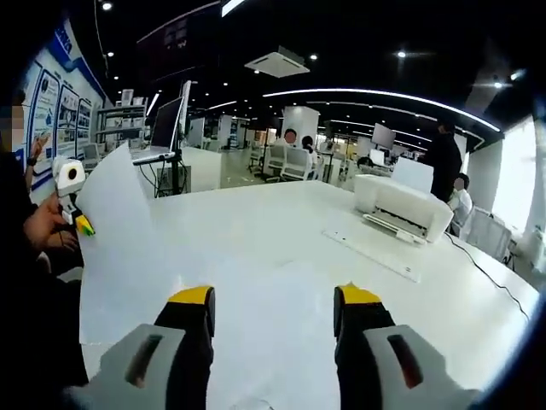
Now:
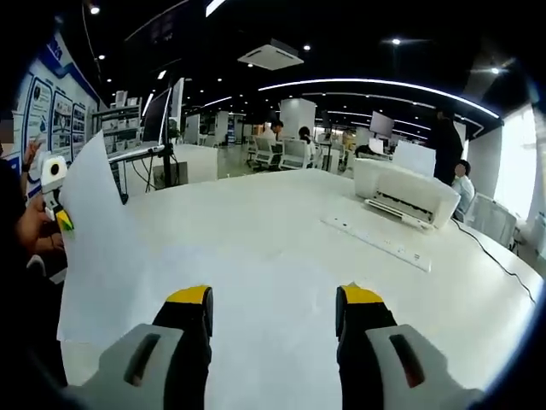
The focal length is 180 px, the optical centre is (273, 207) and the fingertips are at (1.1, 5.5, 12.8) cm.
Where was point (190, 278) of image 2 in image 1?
[197, 281]
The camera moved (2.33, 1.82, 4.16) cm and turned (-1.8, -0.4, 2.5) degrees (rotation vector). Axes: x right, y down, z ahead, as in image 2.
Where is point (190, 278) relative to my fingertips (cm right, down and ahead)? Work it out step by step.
Match in image 1: (197, 281)
Lens distortion: too large to triangulate
Depth by eye ~ 22.0 cm
Right of the camera ~ -11.7 cm
Down from the camera ~ 9.9 cm
From the fingertips = (right, down, depth) - fingertips = (-11.7, 9.9, 22.0) - (1.1, 5.5, 12.8) = (-12.8, 4.4, 9.2) cm
Between the fingers? no
